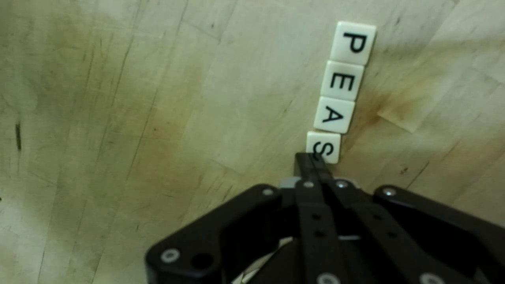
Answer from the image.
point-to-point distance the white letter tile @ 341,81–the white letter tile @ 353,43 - 1.9 cm
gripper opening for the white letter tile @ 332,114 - 1.9 cm
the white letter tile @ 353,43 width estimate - 1.9 cm
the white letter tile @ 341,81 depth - 15.2 cm
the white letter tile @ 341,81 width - 1.9 cm
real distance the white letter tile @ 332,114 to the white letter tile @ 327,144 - 1.9 cm
